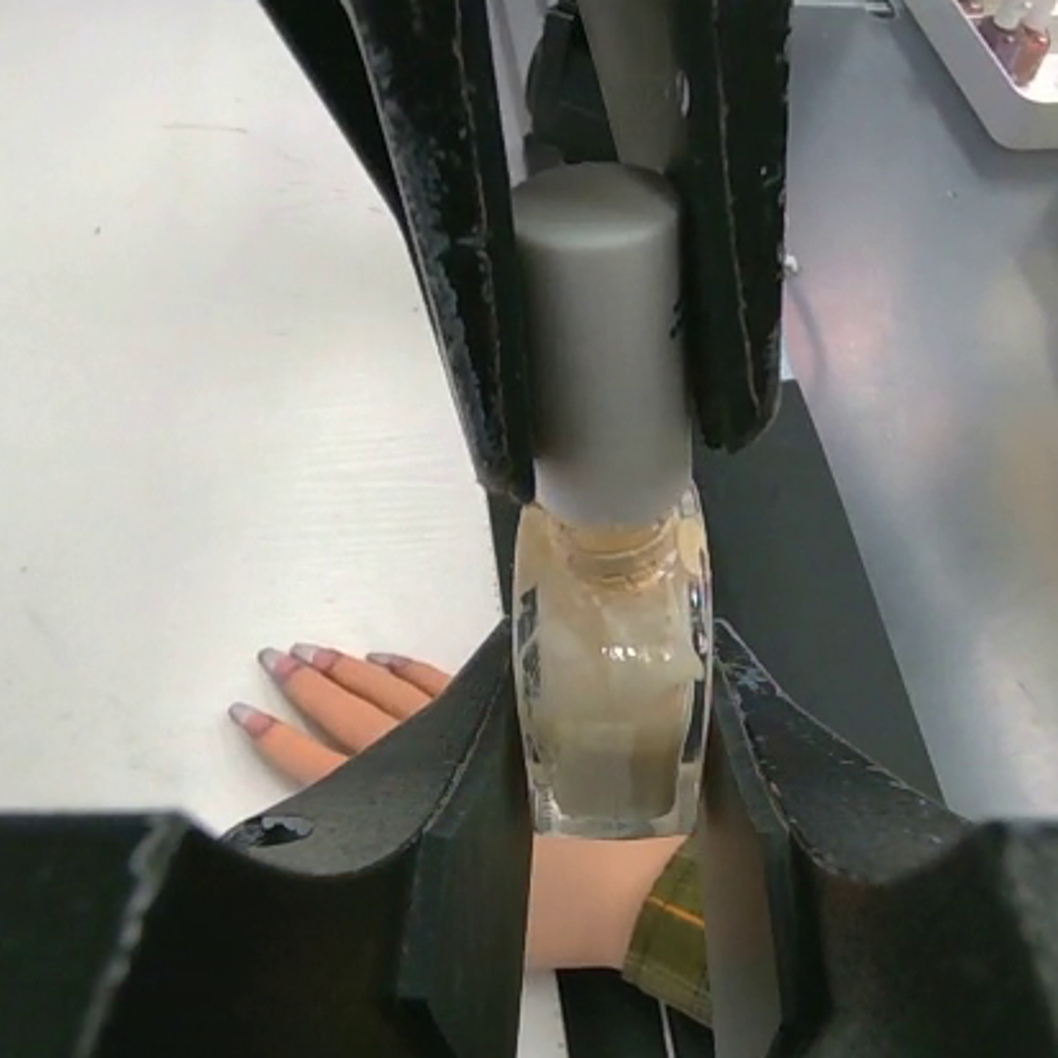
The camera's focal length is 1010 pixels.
### ok so the white cap at (598, 226) and the bottle at (613, 613), which one is further away from the camera in this shot
bottle

